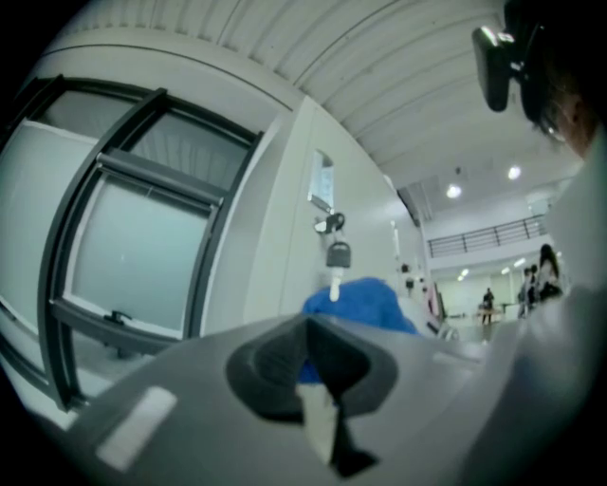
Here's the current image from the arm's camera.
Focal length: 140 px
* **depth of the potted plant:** not visible
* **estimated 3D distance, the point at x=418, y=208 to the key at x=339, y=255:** 6.627 m
